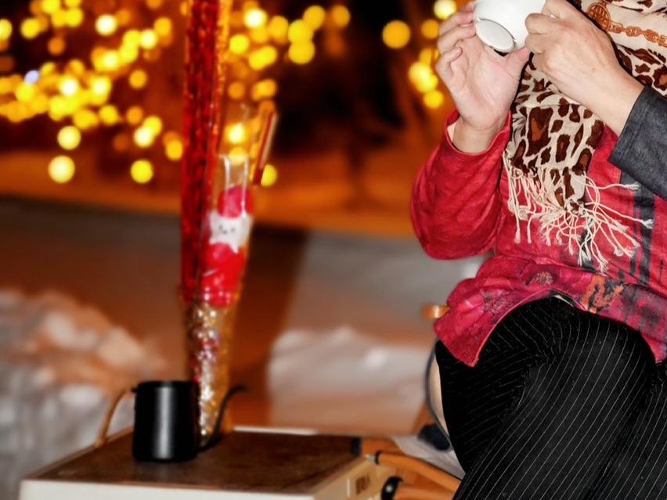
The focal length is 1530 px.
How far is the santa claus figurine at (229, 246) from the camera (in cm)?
288.9
